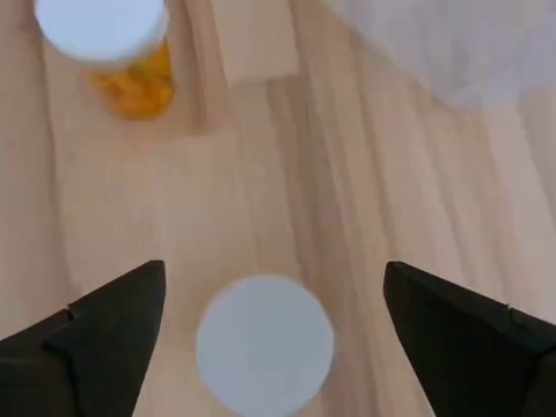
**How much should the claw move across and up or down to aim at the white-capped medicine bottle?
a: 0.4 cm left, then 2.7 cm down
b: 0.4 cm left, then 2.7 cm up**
a

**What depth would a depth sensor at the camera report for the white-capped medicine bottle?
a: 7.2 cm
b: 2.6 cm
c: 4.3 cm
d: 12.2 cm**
d

